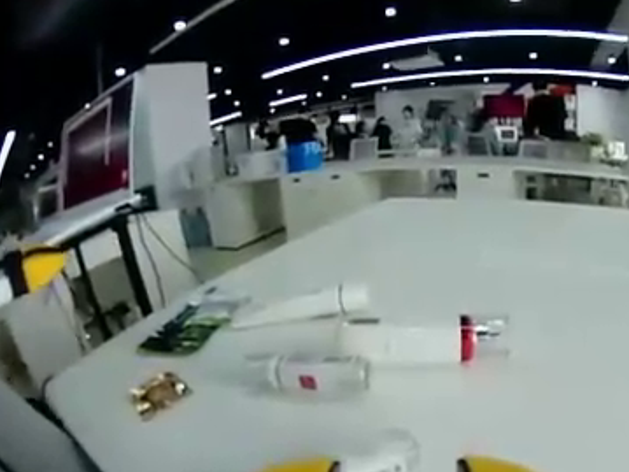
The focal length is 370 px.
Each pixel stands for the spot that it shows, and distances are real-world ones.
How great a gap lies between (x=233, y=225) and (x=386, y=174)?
1.684 metres

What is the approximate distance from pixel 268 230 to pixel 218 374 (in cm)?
371.5

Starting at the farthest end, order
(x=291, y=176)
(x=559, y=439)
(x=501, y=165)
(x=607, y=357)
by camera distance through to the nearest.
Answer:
(x=291, y=176) > (x=501, y=165) > (x=607, y=357) > (x=559, y=439)

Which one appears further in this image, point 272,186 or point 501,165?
point 272,186

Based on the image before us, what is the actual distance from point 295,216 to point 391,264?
2.683 metres

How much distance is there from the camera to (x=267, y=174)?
3.524 metres

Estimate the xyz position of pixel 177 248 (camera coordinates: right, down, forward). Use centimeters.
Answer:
(-85.5, 4.9, 218.4)

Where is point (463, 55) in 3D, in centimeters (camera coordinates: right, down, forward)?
(206.1, -283.8, 477.8)

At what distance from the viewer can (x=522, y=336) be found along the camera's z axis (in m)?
0.334

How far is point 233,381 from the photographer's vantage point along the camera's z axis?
0.353 m

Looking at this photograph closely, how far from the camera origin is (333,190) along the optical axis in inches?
116.50

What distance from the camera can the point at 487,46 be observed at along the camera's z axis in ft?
14.854

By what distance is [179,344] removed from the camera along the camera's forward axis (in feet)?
1.475

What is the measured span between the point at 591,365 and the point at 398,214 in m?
0.744

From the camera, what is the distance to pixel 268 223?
4043 mm

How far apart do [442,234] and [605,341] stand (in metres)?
0.478

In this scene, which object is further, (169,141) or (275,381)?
(169,141)

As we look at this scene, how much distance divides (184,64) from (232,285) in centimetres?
459.0

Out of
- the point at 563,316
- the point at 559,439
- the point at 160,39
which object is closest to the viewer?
the point at 559,439

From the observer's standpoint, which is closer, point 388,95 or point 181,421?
point 181,421

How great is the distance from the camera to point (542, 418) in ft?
0.712

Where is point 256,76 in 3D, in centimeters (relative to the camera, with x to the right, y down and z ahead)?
(-102.8, -261.3, 558.9)

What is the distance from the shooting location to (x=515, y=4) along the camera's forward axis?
310.0 centimetres
